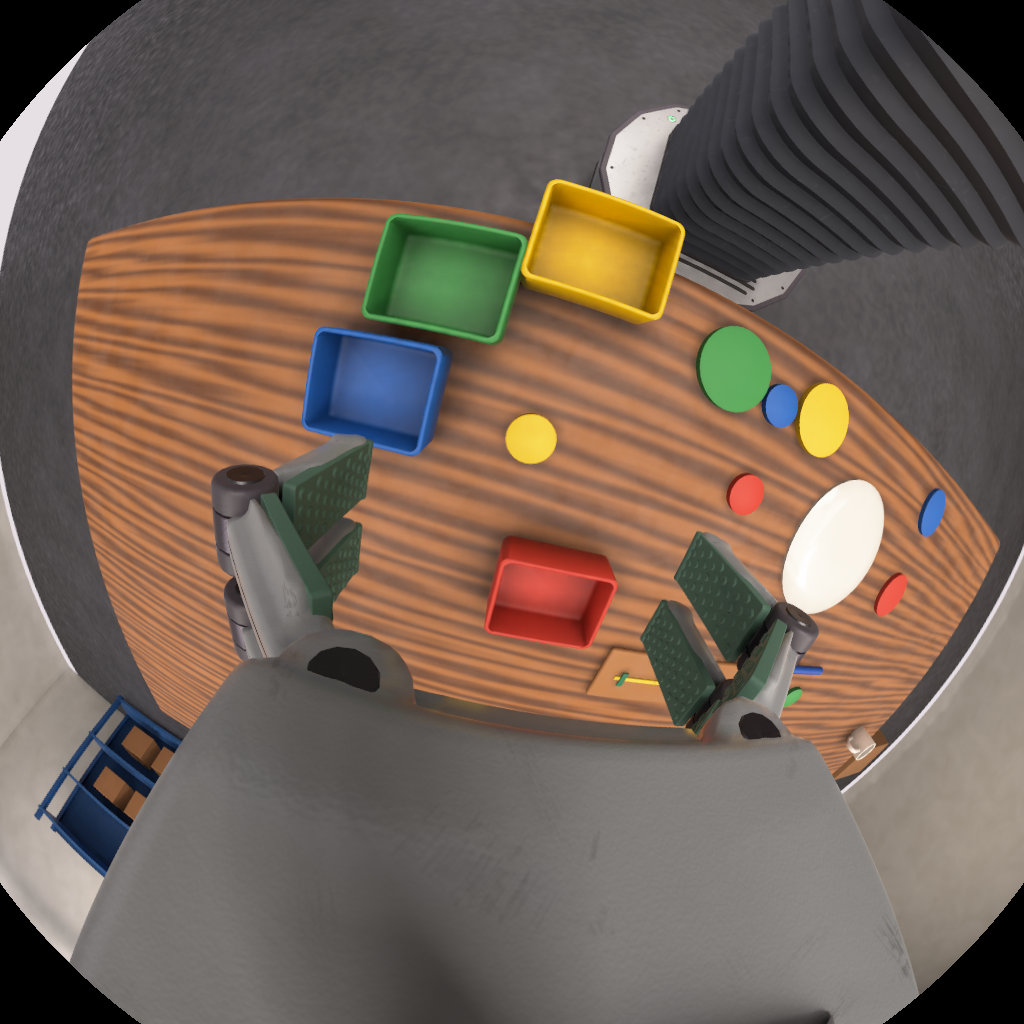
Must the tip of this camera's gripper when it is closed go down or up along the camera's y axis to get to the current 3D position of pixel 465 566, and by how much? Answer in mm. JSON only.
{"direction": "down", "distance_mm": 37}

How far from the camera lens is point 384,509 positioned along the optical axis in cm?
33.0

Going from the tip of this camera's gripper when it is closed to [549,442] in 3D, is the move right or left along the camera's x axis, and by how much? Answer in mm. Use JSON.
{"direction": "right", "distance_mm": 25}

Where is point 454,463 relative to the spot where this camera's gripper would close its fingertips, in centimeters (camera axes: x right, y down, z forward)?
(-5.2, -5.4, 18.4)

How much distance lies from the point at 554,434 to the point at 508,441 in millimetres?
37

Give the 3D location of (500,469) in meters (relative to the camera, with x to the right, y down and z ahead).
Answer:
(-0.009, -0.035, 0.313)

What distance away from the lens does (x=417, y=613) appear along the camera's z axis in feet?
1.23

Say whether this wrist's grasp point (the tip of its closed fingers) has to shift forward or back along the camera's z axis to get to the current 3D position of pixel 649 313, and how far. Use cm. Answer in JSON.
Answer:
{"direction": "forward", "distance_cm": 9.3}

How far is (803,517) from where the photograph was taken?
0.32 meters

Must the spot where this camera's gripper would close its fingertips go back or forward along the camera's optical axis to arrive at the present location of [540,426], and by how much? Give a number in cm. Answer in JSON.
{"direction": "forward", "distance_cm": 16.1}

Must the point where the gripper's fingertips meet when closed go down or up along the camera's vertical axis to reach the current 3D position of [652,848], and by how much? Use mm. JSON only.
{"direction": "down", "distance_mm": 16}

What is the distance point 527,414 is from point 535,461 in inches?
1.51

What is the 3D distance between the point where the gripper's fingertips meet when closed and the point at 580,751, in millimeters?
96

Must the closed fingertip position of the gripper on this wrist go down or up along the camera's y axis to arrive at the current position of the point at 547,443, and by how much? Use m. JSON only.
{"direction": "up", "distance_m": 0.068}

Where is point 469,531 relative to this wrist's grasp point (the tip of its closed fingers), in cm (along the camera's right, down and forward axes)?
(-4.2, 0.3, 20.8)

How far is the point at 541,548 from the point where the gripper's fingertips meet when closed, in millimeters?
197

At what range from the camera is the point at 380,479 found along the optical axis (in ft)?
1.05

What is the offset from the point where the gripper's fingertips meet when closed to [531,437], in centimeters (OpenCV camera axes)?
(1.1, -7.2, 16.4)

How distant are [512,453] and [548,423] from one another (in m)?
0.04

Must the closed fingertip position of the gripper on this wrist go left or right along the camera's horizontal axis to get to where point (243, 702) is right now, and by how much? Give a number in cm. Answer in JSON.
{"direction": "left", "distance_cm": 2.9}
